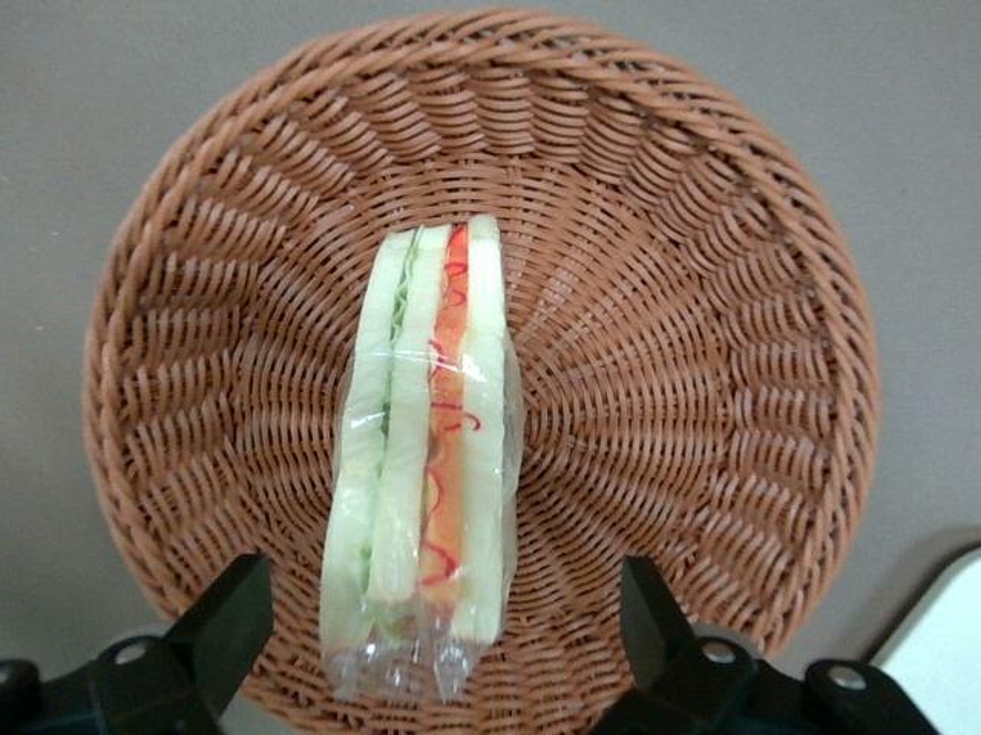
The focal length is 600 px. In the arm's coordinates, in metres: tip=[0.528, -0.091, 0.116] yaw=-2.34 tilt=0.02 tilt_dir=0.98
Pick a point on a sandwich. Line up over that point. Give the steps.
Sandwich: pixel (422, 461)
Going straight down, the gripper lands at: (450, 565)
Gap right in the picture ≈ -0.008 m
Gap up in the picture ≈ 0.027 m
Picture right, in the arm's axes = (cos(yaw), sin(yaw)) = (cos(-2.34), sin(-2.34)) = (-0.696, -0.718)
Picture up, in the arm's axes = (-sin(yaw), cos(yaw)) = (0.718, -0.696)
Move = gap right × picture right + gap up × picture up = -0.008 × (-0.696, -0.718) + 0.027 × (0.718, -0.696) = (0.025, -0.013) m
Goal = tip + move = (0.528, -0.091) + (0.025, -0.013) = (0.553, -0.104) m
Distance to move = √(0.025² + (-0.013)²) = 0.028 m
Lined up to begin with (within 0.02 m)? 0.028 ≥ 0.02, so no
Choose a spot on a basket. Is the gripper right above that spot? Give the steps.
Basket: pixel (719, 305)
Going straight down, the gripper lands at: (450, 565)
Gap right in the picture ≈ 0.105 m
Gap up in the picture ≈ 0.065 m
Picture right, in the arm's axes = (cos(yaw), sin(yaw)) = (cos(-2.34), sin(-2.34)) = (-0.696, -0.718)
Picture up, in the arm's axes = (-sin(yaw), cos(yaw)) = (0.718, -0.696)
Move = gap right × picture right + gap up × picture up = 0.105 × (-0.696, -0.718) + 0.065 × (0.718, -0.696) = (-0.026, -0.121) m
Goal = tip + move = (0.528, -0.091) + (-0.026, -0.121) = (0.502, -0.212) m
Distance to move = √((-0.026)² + (-0.121)²) = 0.124 m
Lined up (within 0.02 m)? 0.124 ≥ 0.02, so no
